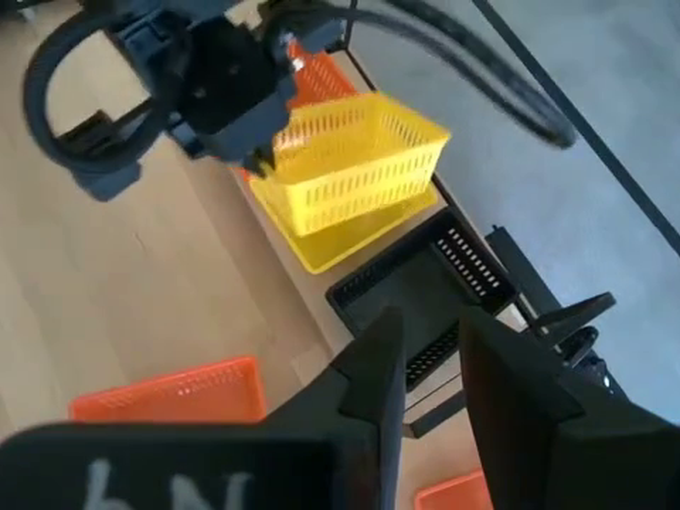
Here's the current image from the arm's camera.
For the hand to aim right at the orange basket at pixel [211, 394], up or down according to its camera?
In the picture, down.
What forward advance puts the fingertips level with the yellow basket at pixel [359, 148]?
Around 39.7 cm forward.
Check: the yellow basket at pixel [359, 148] lies to the left of the end effector?
yep
